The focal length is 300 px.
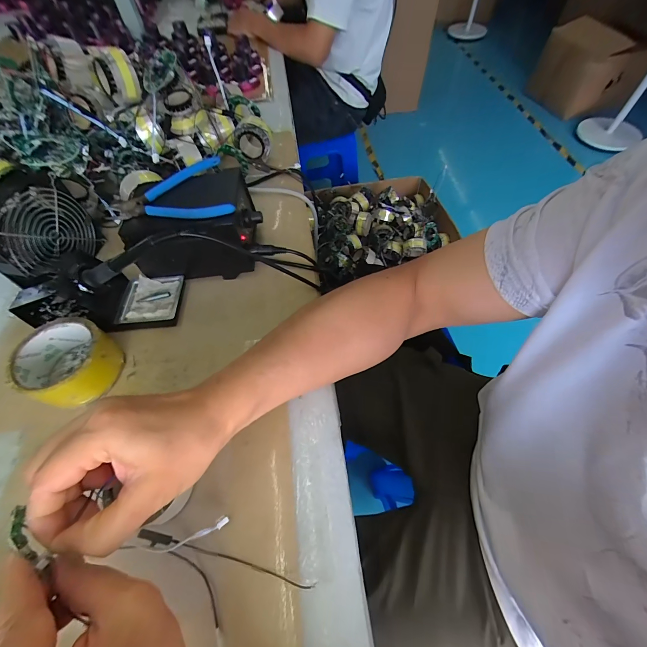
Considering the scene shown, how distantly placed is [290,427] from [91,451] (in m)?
0.16

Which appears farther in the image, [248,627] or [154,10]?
[154,10]

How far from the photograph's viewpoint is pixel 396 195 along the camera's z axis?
3.412 ft

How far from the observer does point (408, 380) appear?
1.698 ft

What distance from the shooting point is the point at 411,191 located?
1076 mm

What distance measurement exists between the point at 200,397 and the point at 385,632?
318 mm

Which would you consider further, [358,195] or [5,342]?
[358,195]

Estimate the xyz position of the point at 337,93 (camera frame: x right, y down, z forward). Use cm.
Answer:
(4.6, -77.5, 101.4)

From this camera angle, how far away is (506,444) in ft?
1.02

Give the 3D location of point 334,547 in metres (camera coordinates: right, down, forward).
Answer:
(0.009, 0.188, 0.252)

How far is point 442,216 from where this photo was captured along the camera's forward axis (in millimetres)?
954

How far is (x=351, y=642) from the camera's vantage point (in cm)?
22.3

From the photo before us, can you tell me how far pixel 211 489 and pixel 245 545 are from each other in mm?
55

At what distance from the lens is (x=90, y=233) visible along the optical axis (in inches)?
16.87

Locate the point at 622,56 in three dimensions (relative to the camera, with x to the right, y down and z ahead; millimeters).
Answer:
(1653, -1474, 1662)

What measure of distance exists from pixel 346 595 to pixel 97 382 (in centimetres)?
30.4

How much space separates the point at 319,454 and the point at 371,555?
0.18 m

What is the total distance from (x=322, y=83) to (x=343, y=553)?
4.137 feet

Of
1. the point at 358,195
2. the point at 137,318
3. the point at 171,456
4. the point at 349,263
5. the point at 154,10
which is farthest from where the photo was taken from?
the point at 154,10

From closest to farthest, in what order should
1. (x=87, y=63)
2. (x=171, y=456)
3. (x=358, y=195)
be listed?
(x=171, y=456), (x=87, y=63), (x=358, y=195)

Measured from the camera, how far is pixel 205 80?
0.74 m

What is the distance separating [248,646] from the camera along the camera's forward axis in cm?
21.9
